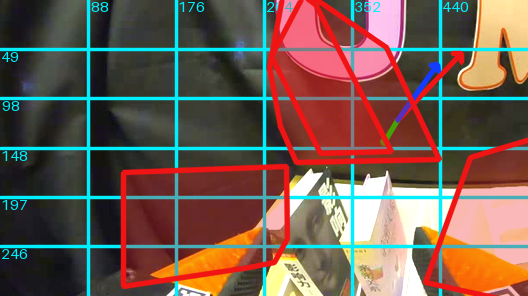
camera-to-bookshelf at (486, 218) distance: 29.0cm
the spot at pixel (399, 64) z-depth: 46.0cm
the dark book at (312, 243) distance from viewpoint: 29.2cm
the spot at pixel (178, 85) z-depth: 60.1cm
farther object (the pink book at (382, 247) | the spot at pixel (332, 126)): the spot at pixel (332, 126)
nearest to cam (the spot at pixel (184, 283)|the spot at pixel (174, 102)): the spot at pixel (184, 283)
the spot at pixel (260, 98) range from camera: 64.4cm
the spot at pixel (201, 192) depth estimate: 71.8cm
